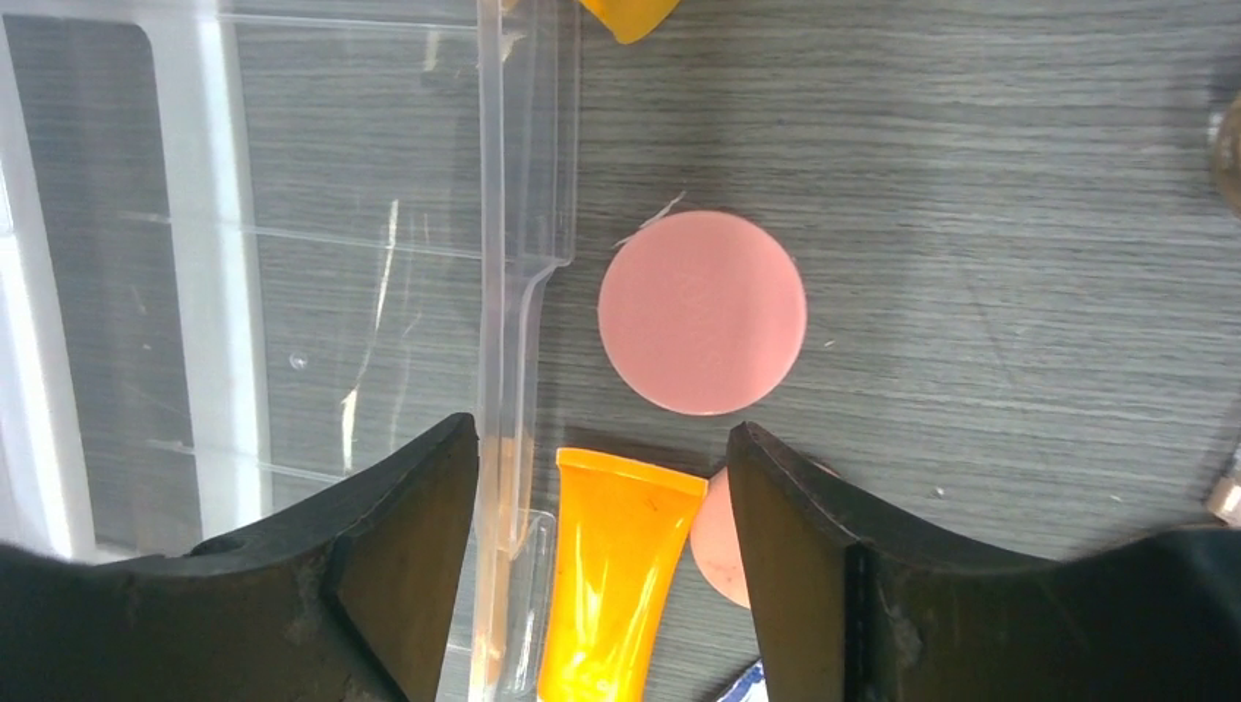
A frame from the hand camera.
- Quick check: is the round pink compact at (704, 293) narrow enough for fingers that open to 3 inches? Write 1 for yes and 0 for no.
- 1
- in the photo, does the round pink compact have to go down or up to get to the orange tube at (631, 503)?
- down
